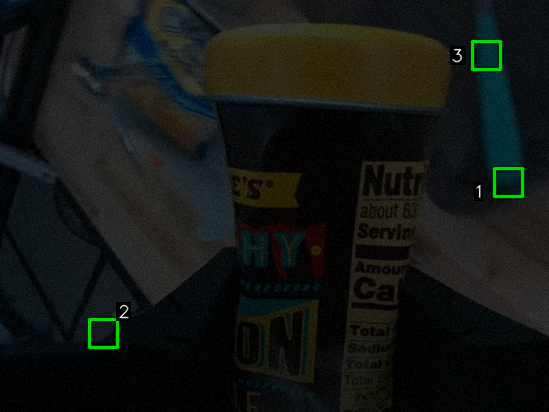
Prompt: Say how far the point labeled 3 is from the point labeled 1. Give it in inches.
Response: about 3.3 inches

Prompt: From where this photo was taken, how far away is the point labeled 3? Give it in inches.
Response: about 9.5 inches

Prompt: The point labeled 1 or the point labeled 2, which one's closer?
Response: the point labeled 1

